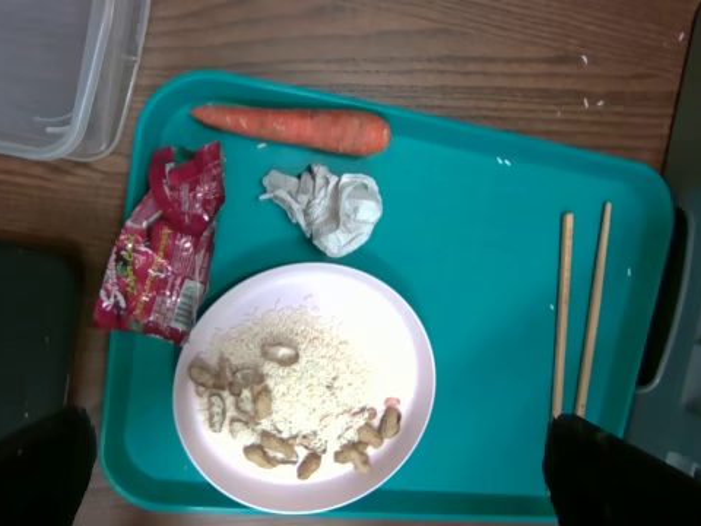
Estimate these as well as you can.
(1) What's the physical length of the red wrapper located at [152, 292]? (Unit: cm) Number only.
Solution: 11.8
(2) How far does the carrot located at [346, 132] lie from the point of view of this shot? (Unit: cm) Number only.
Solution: 30.6
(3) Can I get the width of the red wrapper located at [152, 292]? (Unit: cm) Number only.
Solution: 5.5
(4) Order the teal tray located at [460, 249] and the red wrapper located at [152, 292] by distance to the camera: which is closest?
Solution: red wrapper
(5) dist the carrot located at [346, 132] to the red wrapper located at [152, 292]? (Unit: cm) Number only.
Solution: 16.1
